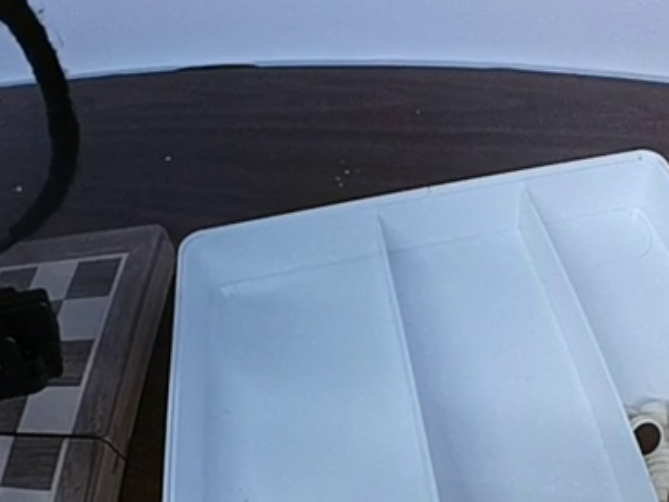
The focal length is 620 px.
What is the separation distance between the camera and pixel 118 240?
36.1 centimetres

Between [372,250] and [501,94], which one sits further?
[501,94]

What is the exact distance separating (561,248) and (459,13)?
0.251 metres

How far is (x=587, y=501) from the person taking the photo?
0.229 metres

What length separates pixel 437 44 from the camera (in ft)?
1.674

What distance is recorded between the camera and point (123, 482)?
274mm

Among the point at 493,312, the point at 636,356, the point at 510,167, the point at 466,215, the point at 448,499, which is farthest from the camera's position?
the point at 510,167

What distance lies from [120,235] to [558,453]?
0.897 ft

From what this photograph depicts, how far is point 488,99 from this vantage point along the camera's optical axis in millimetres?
445

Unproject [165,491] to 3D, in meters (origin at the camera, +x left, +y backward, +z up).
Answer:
(0.066, -0.224, -0.094)

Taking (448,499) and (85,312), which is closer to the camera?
(448,499)

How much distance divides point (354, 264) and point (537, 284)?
10.1 cm

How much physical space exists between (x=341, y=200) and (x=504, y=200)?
107mm

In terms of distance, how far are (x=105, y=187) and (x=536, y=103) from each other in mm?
326

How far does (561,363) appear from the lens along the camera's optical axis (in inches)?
10.96

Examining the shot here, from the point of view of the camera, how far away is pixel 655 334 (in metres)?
0.279

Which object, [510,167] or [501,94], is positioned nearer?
[510,167]

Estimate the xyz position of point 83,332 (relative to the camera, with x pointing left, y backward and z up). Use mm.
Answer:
(134, -312, -43)

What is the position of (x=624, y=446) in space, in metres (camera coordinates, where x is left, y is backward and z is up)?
(-0.116, -0.223, -0.077)

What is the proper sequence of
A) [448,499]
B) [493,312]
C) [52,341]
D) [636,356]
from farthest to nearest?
[493,312] > [636,356] > [448,499] > [52,341]

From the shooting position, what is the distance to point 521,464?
0.811 ft

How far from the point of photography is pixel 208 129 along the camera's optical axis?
18.74 inches

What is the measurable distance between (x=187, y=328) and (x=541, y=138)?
264 mm
